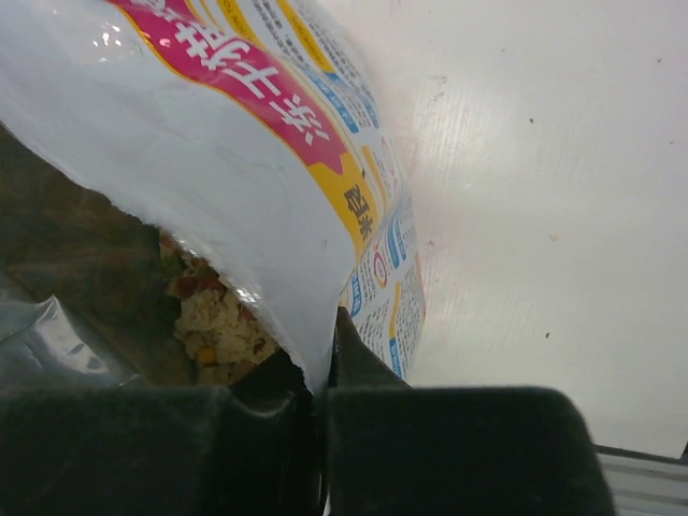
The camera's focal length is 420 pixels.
Determine whether the spot at (299,285) or the spot at (288,395) is closer to the camera.
1) the spot at (288,395)
2) the spot at (299,285)
1
Determine whether the spot at (490,169) or the spot at (49,147) is closer to the camera.
1) the spot at (49,147)
2) the spot at (490,169)
1
Determine whether the spot at (77,347) or the spot at (590,63) is closer to the camera.
1) the spot at (77,347)
2) the spot at (590,63)
1
I'd like the distance from the camera to the spot at (82,103).
1) 6cm
2) 10cm
3) 23cm
4) 15cm
2
The spot at (82,103) is how far from the spot at (299,285)?
1) 12cm
2) 7cm
2
What's the distance between the spot at (77,347) and the spot at (490,169)?
1) 19cm
2) 35cm
2
